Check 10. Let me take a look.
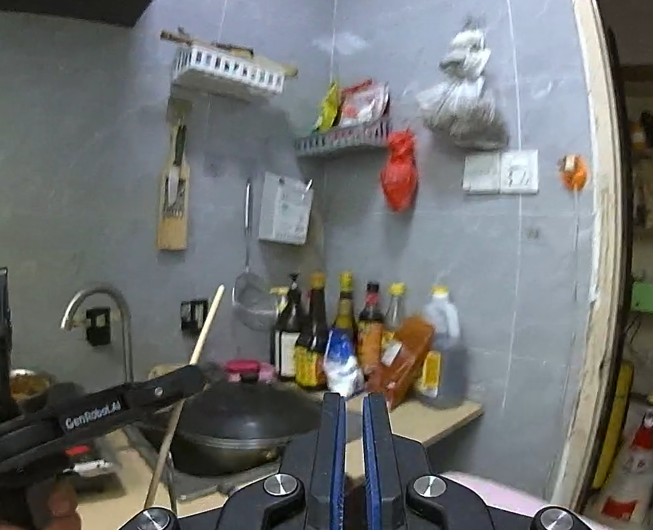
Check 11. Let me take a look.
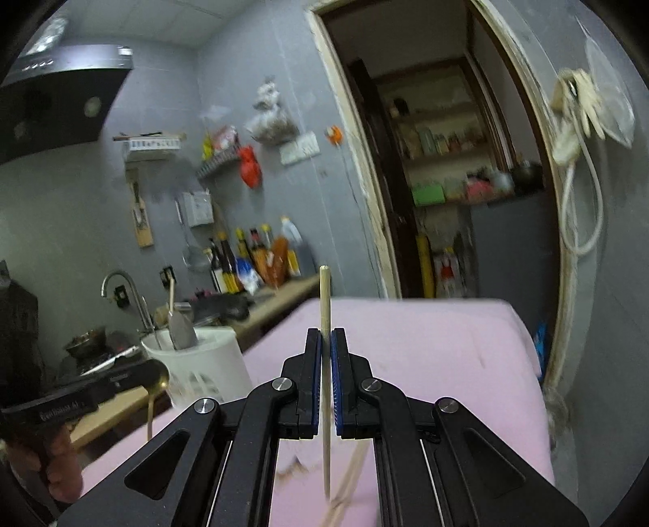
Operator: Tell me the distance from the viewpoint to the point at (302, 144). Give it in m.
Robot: 0.883 m.
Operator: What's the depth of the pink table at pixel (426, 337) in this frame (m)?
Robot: 0.363 m.
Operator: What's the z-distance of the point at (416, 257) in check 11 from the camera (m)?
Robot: 1.664 m.
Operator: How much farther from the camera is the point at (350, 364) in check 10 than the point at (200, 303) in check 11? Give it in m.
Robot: 0.155 m.
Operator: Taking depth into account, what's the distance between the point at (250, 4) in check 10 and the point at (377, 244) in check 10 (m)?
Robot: 0.766 m.
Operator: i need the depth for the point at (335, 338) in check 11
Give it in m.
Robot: 0.114 m.
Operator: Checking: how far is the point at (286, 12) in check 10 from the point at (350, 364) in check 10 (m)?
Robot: 1.005 m.
